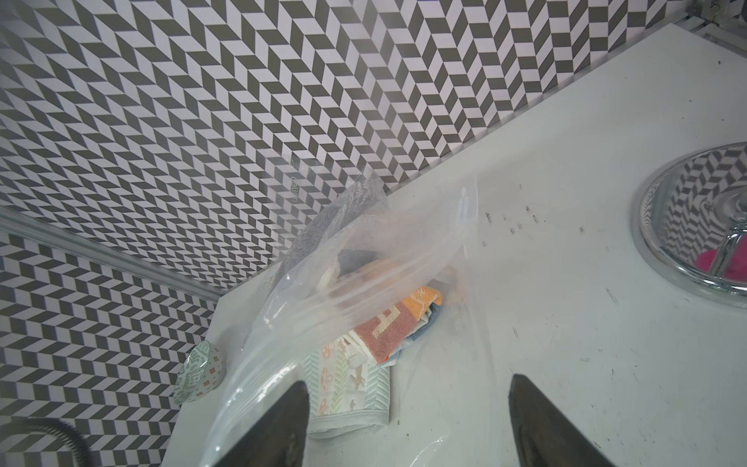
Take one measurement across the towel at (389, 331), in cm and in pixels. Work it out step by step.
Actual size: about 13.0 cm
Opposite edges: (358, 351), (442, 299)
Size in pixels = sqrt((442 - 358)^2 + (351 - 299)^2) = 99 px
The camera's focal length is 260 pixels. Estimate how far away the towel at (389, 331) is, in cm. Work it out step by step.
Distance from the camera = focal length * actual size / size in pixels = 260 * 13.0 / 99 = 34.1 cm
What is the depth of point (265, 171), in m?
0.514
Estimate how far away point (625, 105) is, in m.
0.341
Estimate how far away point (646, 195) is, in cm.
26.7
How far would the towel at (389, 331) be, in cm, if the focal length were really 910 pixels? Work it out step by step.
Distance from the camera = focal length * actual size / size in pixels = 910 * 13.0 / 99 = 119.5 cm
